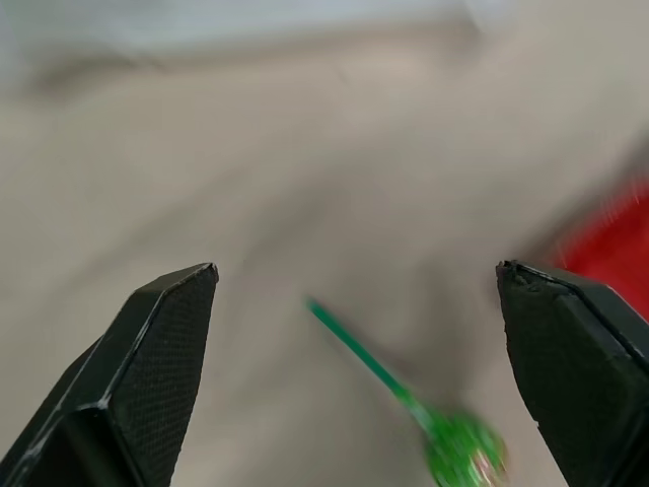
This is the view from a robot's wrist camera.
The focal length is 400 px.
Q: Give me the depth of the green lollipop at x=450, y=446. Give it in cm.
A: 10.7 cm
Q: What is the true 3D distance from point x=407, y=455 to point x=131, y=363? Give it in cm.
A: 7.9 cm
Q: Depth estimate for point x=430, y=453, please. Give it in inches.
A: 4.2 in
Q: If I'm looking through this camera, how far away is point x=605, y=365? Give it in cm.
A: 6.1 cm
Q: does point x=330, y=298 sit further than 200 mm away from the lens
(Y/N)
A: N
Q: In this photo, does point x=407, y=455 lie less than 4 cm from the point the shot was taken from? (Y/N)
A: N
